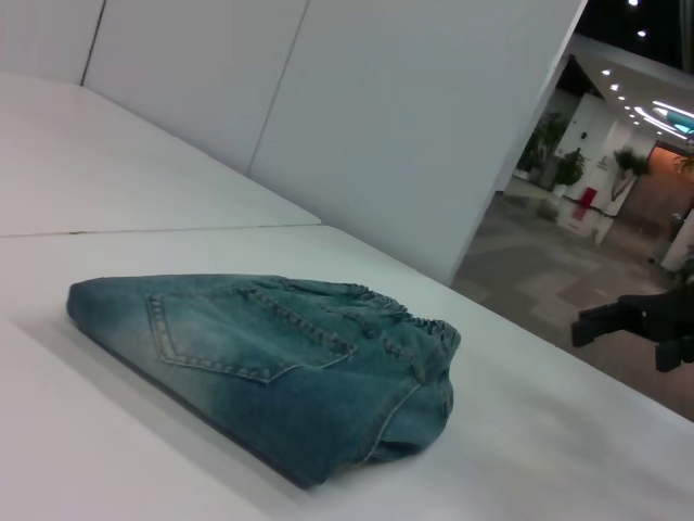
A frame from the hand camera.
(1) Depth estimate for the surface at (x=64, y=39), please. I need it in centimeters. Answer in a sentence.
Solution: The surface at (x=64, y=39) sits 119.8 cm from the camera.
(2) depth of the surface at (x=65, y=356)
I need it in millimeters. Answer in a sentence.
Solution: The depth of the surface at (x=65, y=356) is 408 mm.
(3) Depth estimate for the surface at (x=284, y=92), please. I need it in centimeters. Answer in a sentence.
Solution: The surface at (x=284, y=92) is at a depth of 107.9 cm.
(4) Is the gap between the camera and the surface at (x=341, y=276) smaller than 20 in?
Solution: No.
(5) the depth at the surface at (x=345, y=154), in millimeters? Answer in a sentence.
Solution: The surface at (x=345, y=154) lies at roughly 1039 mm from the camera.
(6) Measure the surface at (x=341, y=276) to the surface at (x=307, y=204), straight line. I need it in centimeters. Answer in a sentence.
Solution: The 3D distance between the surface at (x=341, y=276) and the surface at (x=307, y=204) comes to 32.0 cm.
